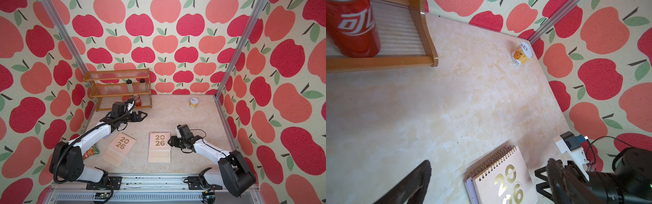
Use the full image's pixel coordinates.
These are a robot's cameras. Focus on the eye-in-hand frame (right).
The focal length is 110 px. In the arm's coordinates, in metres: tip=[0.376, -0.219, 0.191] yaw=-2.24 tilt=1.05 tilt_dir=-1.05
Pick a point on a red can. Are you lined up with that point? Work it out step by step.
Red can: at (352, 28)
Going straight down, the gripper lands at: (439, 162)
Gap right in the image ≈ -0.159 m
Gap up in the image ≈ 0.153 m
Image right, in the arm's axes = (cos(yaw), sin(yaw)) = (cos(-2.24), sin(-2.24)) = (-0.620, -0.784)
Image up, in the arm's axes = (-sin(yaw), cos(yaw)) = (0.784, -0.620)
Move = gap right × image right + gap up × image up = -0.159 × (-0.620, -0.784) + 0.153 × (0.784, -0.620) = (0.219, 0.030) m
Goal = tip + move = (0.376, -0.219) + (0.219, 0.030) = (0.595, -0.189) m
Distance to move = √(0.219² + 0.030²) = 0.221 m
Lined up (within 0.02 m)? 0.221 ≥ 0.02, so no
